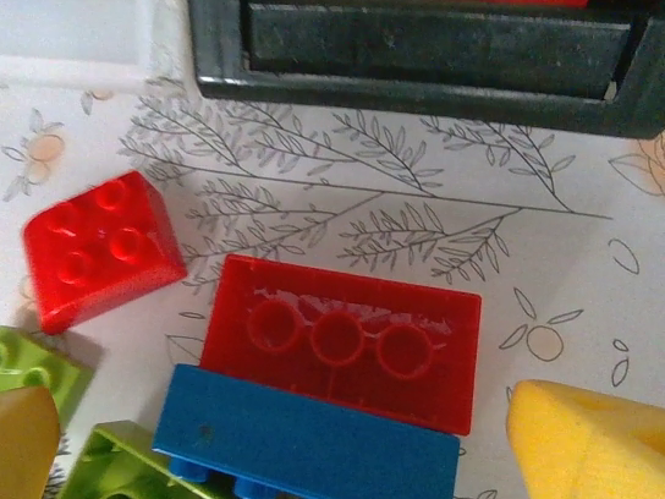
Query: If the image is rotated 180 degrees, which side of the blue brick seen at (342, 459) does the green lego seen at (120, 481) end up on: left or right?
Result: right
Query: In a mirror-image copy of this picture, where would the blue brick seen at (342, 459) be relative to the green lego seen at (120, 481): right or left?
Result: left
